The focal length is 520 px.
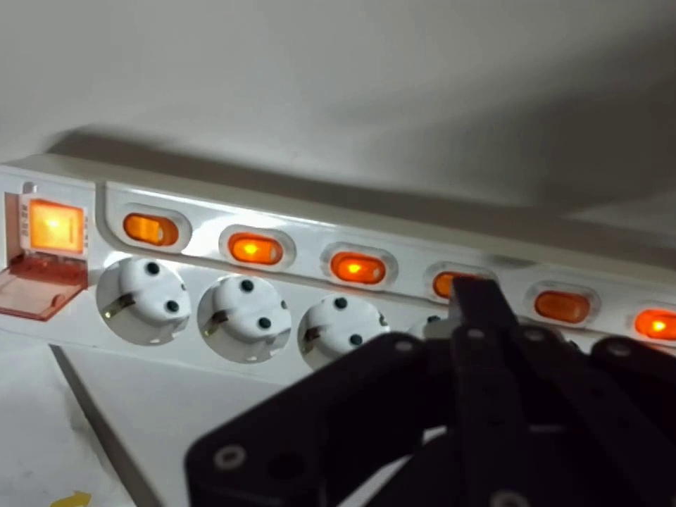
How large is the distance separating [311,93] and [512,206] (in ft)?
0.34

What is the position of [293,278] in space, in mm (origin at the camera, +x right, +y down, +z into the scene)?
(-18, 10, 214)

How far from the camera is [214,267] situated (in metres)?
0.21

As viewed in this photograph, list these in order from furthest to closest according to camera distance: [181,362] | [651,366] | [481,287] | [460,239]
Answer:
[181,362], [460,239], [481,287], [651,366]

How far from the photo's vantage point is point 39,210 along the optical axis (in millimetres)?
219

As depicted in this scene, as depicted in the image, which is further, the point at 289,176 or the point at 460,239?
the point at 289,176

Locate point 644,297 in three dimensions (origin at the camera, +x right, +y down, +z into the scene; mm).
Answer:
(120, 17, 192)

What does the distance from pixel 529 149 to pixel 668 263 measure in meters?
0.09

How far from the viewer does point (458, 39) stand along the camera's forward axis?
21.5cm

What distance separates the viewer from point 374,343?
0.397 feet

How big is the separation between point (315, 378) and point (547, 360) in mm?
52

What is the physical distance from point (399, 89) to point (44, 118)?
0.16m

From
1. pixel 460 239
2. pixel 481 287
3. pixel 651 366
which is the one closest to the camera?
pixel 651 366

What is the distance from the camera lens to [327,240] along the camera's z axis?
206 mm

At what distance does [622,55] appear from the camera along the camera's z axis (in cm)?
20.9

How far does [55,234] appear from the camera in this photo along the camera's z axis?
221 millimetres

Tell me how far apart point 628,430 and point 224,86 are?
206mm

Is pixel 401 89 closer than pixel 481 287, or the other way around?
pixel 481 287

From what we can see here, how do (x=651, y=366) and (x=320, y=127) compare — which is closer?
(x=651, y=366)

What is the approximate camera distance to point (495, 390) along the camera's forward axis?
0.10 m

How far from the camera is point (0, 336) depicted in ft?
0.91

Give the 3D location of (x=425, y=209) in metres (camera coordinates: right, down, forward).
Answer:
(0.041, -0.021, 0.238)

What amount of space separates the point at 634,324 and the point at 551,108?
9.8 centimetres
